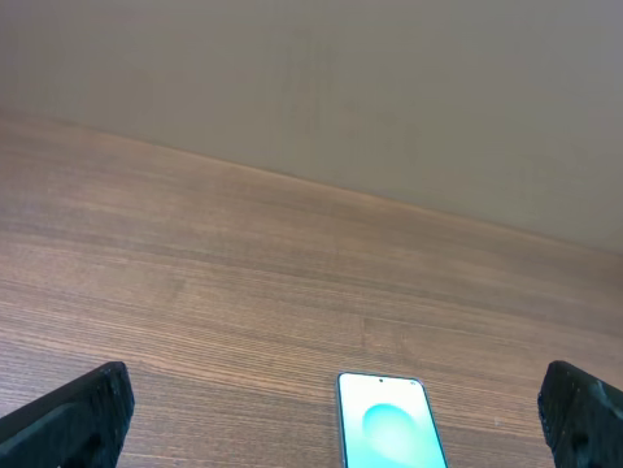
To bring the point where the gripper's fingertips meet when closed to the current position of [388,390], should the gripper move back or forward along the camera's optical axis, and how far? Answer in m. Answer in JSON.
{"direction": "forward", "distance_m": 0.215}

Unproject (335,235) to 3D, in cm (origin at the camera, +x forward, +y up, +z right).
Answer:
(50.2, -0.2, 2.9)

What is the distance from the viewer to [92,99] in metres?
0.580

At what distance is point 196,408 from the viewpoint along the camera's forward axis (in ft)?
0.897

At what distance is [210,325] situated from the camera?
1.107 ft

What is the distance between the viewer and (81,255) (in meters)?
0.374

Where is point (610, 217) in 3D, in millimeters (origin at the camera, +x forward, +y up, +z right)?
(633, 26, 475)

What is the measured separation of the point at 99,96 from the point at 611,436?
0.648 metres

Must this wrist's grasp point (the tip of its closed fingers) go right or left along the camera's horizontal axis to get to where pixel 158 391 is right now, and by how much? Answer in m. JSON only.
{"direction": "left", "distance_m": 0.104}

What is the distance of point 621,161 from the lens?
58.5 centimetres

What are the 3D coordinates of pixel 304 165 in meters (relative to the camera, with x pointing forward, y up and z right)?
(0.614, 0.099, -0.009)

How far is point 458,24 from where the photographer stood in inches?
19.98

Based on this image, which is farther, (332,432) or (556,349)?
(556,349)

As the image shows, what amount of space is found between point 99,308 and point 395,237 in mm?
341

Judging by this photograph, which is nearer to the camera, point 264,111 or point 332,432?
point 332,432

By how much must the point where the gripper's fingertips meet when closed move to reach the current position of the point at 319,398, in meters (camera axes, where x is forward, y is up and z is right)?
(0.205, -0.084, 0.001)

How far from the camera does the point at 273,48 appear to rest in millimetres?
536

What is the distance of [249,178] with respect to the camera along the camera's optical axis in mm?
580

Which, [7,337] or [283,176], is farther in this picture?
[283,176]

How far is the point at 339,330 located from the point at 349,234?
0.171m

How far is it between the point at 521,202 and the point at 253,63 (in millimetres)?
439

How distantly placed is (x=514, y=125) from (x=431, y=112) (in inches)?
4.72

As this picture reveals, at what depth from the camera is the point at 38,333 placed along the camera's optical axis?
11.67 inches

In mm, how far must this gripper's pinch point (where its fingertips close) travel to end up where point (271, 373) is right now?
228

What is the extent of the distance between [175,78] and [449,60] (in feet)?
1.171

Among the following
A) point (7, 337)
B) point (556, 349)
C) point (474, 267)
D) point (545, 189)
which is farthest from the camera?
point (545, 189)

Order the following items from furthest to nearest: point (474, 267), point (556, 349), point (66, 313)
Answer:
point (474, 267)
point (556, 349)
point (66, 313)
